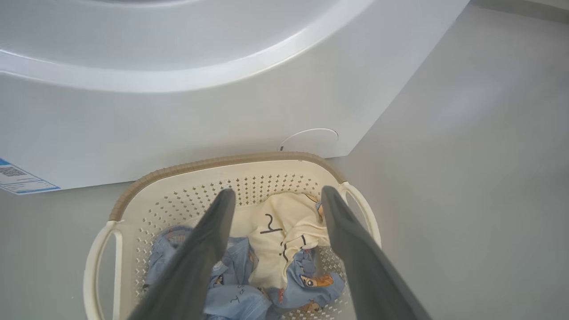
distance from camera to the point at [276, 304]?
~284 mm.
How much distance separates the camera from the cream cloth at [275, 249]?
~311 mm.
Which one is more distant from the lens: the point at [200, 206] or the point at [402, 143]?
The point at [402, 143].
